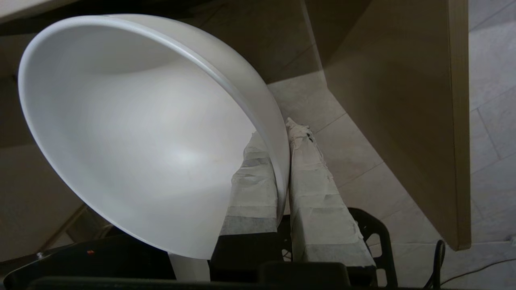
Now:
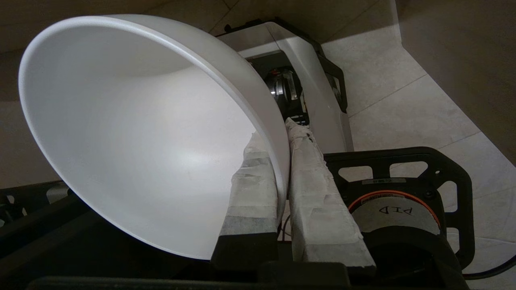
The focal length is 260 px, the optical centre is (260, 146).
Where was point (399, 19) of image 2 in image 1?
[323, 66]
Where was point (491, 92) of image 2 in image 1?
[395, 147]
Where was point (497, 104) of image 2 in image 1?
[400, 157]
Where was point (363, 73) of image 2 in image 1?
[297, 111]
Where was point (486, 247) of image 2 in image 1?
[411, 251]
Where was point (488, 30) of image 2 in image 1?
[387, 103]
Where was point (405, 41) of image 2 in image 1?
[329, 84]
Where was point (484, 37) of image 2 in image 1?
[385, 106]
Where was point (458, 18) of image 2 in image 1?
[367, 86]
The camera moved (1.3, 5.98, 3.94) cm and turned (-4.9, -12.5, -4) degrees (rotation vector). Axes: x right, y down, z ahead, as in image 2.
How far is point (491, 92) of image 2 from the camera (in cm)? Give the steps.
Match in image 1: (395, 147)
Lens distortion: small
With the camera's turn undone = (395, 147) rotated by (4.9, 12.5, 4) degrees = (478, 136)
Disparity in y = 136 - 92 = 44 px
Pixels from centre = 136 - 146 = -10 px
Depth = (focal length · move down - pixels from centre · move ahead) / disparity = (260 · 5.98 - (-10) · 3.94) / 44 = (1554.8 - (-39.4)) / 44 = 1594.2 / 44 = 36.2 cm
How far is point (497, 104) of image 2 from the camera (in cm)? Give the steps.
Match in image 1: (400, 157)
Lens distortion: small
With the camera's turn undone = (400, 157) rotated by (4.9, 12.5, 4) degrees = (483, 148)
Disparity in y = 148 - 104 = 44 px
Pixels from centre = 148 - 146 = 2 px
Depth = (focal length · move down - pixels from centre · move ahead) / disparity = (260 · 5.98 - 2 · 3.94) / 44 = (1554.8 - 7.88) / 44 = 1546.92 / 44 = 35.2 cm
